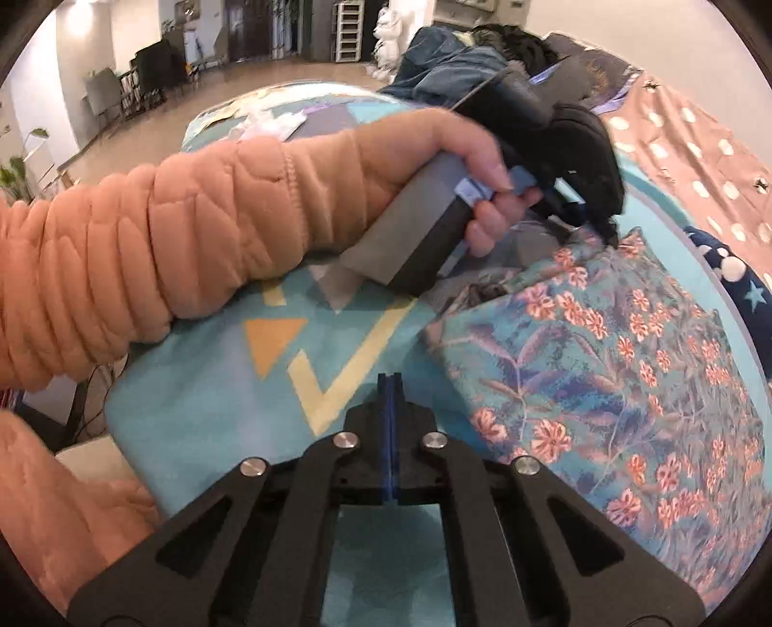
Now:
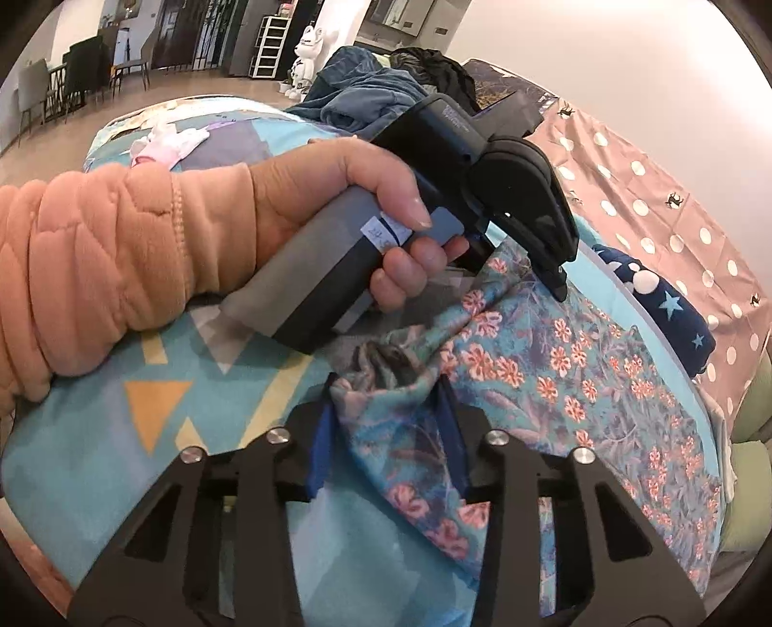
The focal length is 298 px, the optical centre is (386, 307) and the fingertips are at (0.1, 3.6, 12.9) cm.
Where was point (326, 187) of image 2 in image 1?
[421, 152]
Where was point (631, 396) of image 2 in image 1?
[704, 378]
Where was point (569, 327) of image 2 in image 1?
[647, 298]
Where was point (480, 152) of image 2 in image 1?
[549, 119]
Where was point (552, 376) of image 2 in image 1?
[631, 339]
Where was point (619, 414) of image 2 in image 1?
[690, 391]
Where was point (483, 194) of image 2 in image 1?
[552, 156]
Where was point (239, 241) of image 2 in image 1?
[349, 201]
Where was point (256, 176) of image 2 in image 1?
[360, 142]
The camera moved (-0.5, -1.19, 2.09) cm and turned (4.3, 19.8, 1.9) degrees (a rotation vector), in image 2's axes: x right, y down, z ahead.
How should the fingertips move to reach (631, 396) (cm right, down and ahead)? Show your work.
Same point in image 1: (704, 378)
Lens distortion: too large to triangulate
Estimated depth ≈ 17.8 cm
Right of the camera ≈ 20.6 cm
Down from the camera ≈ 7.5 cm
Offset = (right, down, depth) - fingertips = (20.6, 7.5, 17.8) - (0.1, 3.6, 12.9) = (20.5, 3.9, 4.9) cm
Between the fingers? no
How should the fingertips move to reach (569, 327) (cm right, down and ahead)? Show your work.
Same point in image 1: (647, 298)
Lens distortion: too large to triangulate
Estimated depth ≈ 18.8 cm
Right of the camera ≈ 13.4 cm
Down from the camera ≈ 1.5 cm
Offset = (right, down, depth) - fingertips = (13.4, 1.5, 18.8) - (0.1, 3.6, 12.9) = (13.3, -2.1, 5.9) cm
Between the fingers? no
